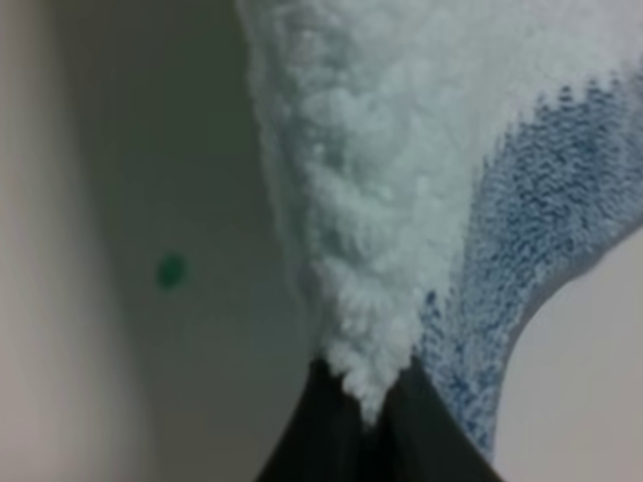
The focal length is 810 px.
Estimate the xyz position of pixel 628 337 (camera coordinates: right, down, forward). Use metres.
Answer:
(0.100, 0.031, 0.266)

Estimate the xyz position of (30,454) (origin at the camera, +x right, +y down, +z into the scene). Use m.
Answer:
(-0.068, 0.050, 0.196)

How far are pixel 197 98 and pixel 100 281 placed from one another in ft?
0.158

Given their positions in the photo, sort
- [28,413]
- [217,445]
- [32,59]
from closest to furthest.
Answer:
[32,59] < [28,413] < [217,445]

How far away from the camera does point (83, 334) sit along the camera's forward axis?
193 mm

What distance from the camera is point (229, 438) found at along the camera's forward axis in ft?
0.710

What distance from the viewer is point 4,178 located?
17.7 cm

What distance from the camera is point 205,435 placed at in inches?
8.39

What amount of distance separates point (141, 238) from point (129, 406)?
0.140ft

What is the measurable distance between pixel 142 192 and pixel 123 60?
0.099 feet

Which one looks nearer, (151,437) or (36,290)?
(36,290)

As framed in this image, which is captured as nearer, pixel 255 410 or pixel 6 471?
pixel 6 471

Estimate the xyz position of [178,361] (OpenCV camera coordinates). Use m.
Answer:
(-0.036, 0.030, 0.205)

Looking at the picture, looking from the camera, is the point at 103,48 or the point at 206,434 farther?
the point at 206,434

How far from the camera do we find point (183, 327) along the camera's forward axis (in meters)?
0.203

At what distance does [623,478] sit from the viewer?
282 mm

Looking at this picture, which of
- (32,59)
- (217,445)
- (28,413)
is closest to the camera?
(32,59)

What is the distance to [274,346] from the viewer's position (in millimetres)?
214

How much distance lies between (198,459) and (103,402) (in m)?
0.031

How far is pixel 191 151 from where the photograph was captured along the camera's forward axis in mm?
192

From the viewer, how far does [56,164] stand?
18.1 cm

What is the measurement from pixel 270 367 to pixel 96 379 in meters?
0.044
